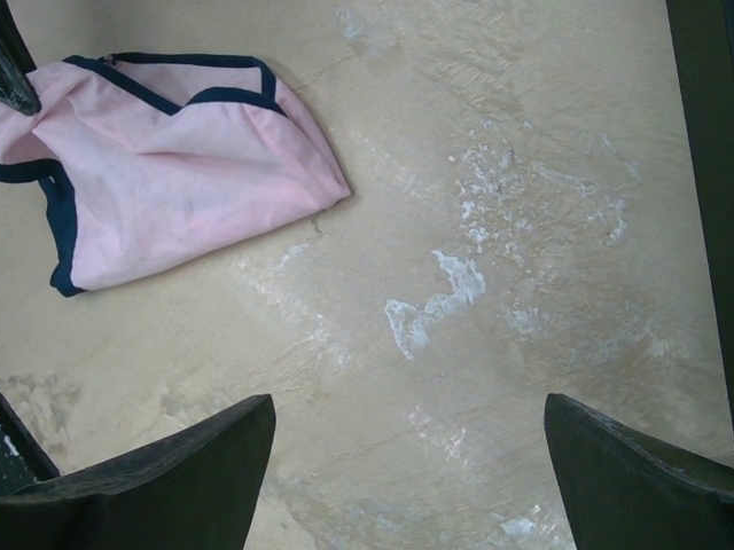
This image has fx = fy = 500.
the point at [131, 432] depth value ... 340mm
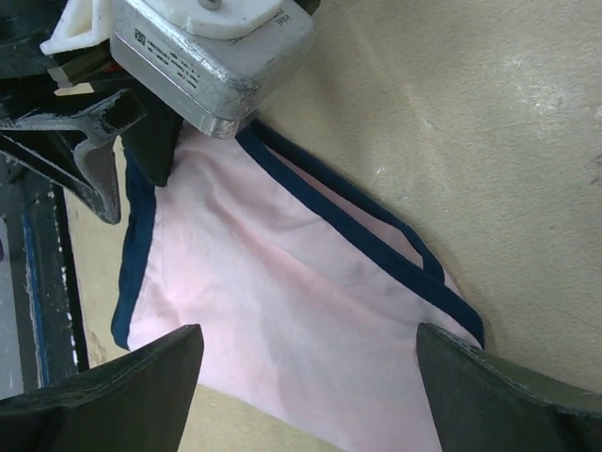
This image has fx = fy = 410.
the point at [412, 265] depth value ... 154mm
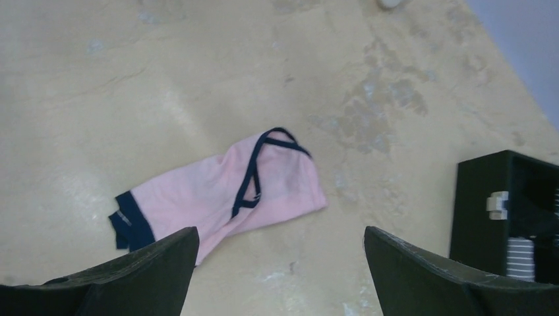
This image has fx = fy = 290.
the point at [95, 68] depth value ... 327mm
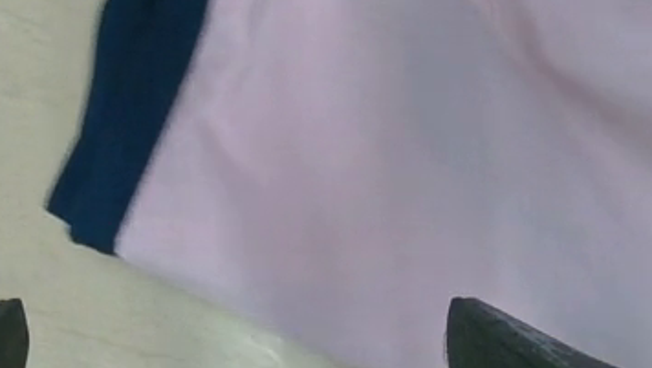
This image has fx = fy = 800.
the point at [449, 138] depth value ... 209mm
